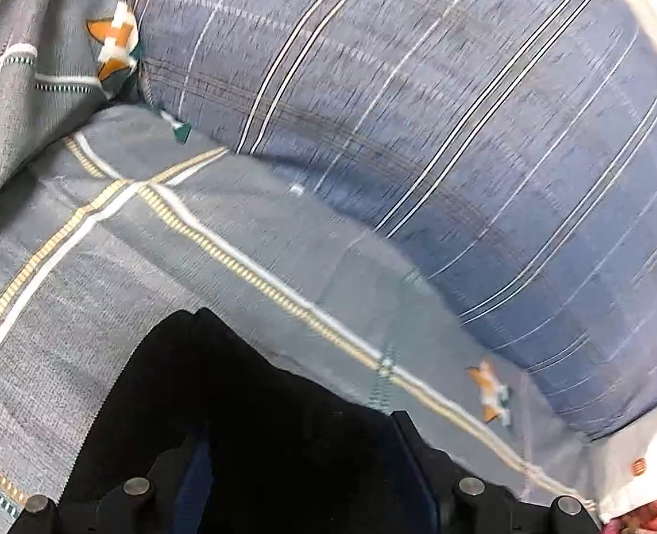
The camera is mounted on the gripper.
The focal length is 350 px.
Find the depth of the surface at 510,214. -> Estimated at 0.343 meters.
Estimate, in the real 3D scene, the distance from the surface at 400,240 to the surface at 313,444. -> Approximately 0.243 meters.
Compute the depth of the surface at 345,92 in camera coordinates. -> Approximately 0.304 meters.
